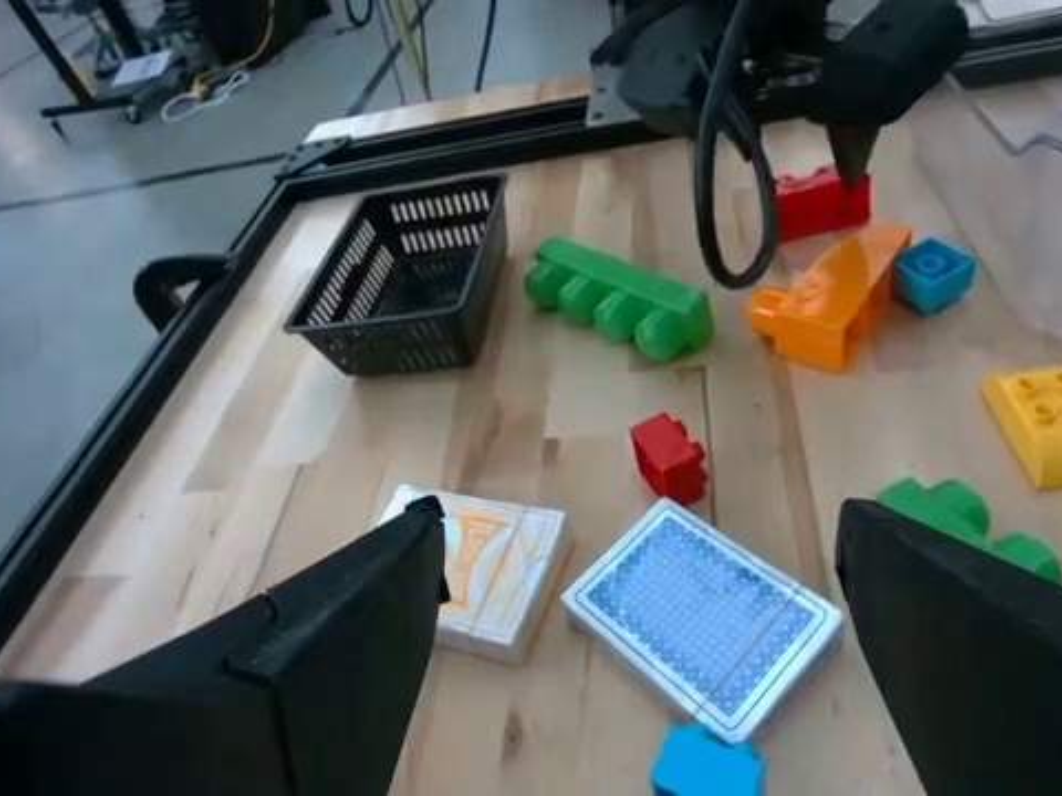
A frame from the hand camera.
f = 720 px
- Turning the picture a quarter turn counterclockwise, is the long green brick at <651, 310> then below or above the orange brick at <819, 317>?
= below
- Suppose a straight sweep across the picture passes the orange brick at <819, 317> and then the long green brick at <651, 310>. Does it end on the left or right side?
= left
